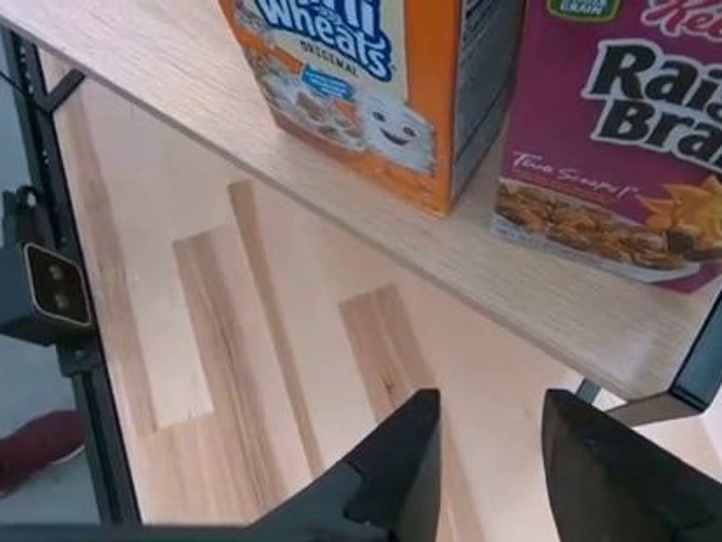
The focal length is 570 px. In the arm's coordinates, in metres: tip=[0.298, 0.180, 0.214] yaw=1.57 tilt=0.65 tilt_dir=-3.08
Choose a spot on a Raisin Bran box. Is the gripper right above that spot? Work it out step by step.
Raisin Bran box: at (714, 123)
Where the gripper would land: (479, 463)
Gap right in the picture ~ 0.043 m
Gap up in the picture ~ 0.053 m
Picture right, in the arm's axes = (cos(yaw), sin(yaw)) = (cos(1.57), sin(1.57)) = (0.001, 1.000)
Picture up, in the arm's axes = (-sin(yaw), cos(yaw)) = (-1.000, 0.001)
Move = gap right * picture right + gap up * picture up = 0.043 * (0.001, 1.000) + 0.053 * (-1.000, 0.001) = (-0.053, 0.043) m
New position = tip + move = (0.298, 0.180) + (-0.053, 0.043) = (0.245, 0.223) m
Distance to move = sqrt((-0.053)**2 + 0.043**2) = 0.068 m
Lined up (within 0.02 m)? 0.068 >= 0.02, so no
